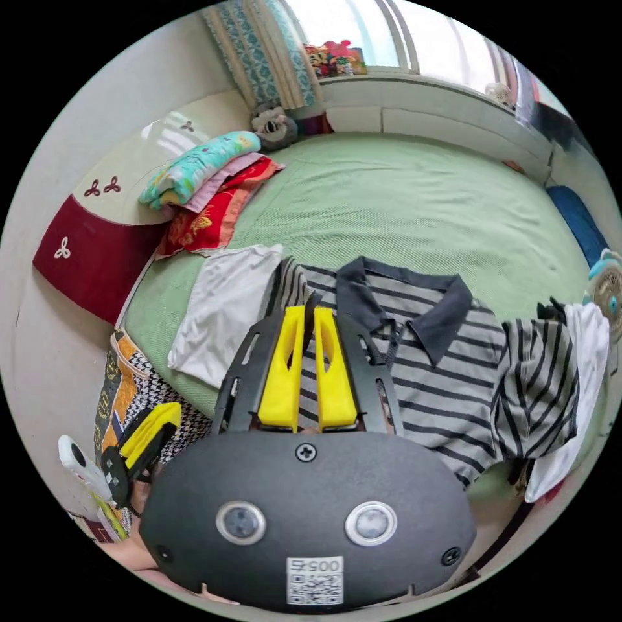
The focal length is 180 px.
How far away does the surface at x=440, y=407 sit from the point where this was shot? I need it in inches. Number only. 10.8
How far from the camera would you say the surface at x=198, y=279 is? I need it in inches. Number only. 20.9
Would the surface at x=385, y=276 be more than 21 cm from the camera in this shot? Yes.
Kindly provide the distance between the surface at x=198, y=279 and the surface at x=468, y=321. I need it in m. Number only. 0.773
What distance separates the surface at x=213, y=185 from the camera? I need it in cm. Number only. 62.1
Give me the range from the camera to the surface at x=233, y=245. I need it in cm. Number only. 61.9
